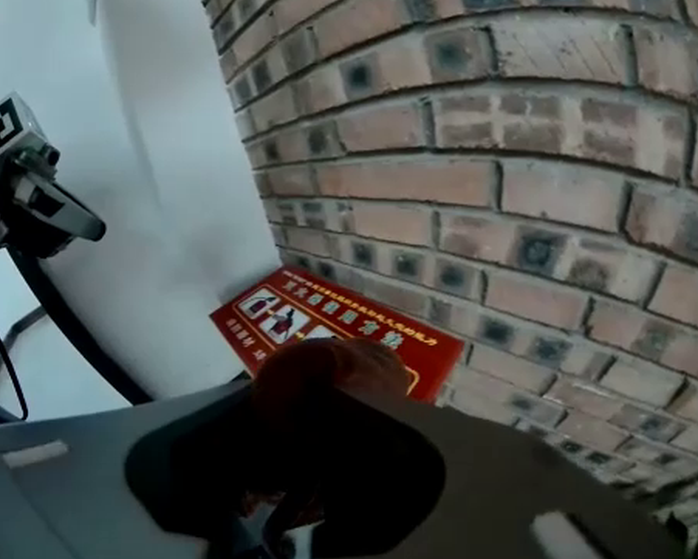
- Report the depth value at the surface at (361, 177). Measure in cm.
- ~29.7 cm
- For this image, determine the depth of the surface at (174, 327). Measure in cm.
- ~54.8 cm
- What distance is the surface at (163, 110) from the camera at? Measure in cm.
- ~26.4 cm
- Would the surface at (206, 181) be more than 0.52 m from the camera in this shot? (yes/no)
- No
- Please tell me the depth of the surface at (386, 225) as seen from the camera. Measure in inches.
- ~12.5 in
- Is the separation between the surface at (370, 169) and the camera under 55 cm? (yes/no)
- Yes
